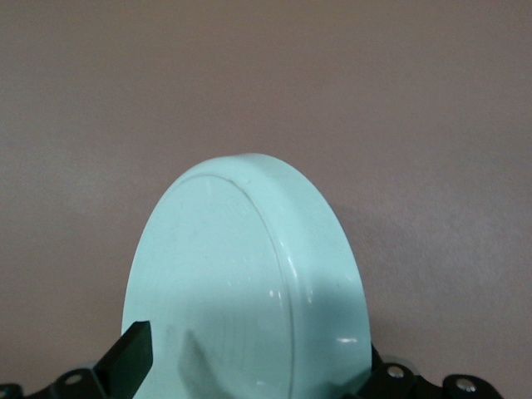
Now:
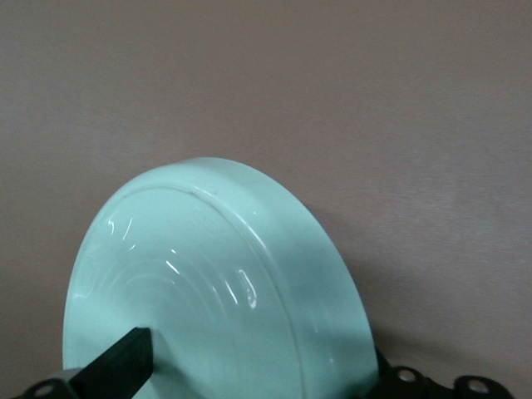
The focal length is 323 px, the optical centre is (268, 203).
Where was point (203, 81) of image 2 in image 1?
[143, 104]
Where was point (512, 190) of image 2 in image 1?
[357, 153]
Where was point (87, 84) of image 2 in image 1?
[58, 115]
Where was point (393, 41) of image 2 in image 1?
[272, 62]
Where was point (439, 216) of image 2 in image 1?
[310, 177]
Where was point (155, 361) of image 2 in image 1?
moved
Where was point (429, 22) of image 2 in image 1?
[294, 48]
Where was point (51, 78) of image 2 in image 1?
[30, 114]
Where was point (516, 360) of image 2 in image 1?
[369, 272]
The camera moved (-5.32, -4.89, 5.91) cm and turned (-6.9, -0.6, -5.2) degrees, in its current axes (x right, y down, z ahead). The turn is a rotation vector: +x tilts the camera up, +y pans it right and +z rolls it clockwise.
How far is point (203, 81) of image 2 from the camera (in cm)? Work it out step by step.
Same point in image 1: (143, 104)
Lens distortion: small
Corrected for the turn = (143, 104) rotated by (6.9, 0.6, 5.2) degrees = (153, 49)
Parallax in x = 153 - 203 = -50 px
Pixels from centre = 153 - 268 = -115 px
Depth = (focal length × move right - pixels from centre × move ahead) / parallax = (323 × (-5.32) - (-115) × 5.91) / (-50) = (-1718.36 - (-679.65)) / (-50) = -1038.71 / (-50) = 20.8 cm
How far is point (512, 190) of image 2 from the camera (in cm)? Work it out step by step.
Same point in image 1: (357, 153)
Lens distortion: small
Corrected for the turn = (357, 153) rotated by (6.9, 0.6, 5.2) degrees = (369, 121)
Parallax in x = 369 - 512 = -143 px
Pixels from centre = 369 - 268 = 101 px
Depth = (focal length × move right - pixels from centre × move ahead) / parallax = (323 × (-5.32) - 101 × 5.91) / (-143) = (-1718.36 - 596.91) / (-143) = -2315.27 / (-143) = 16.2 cm
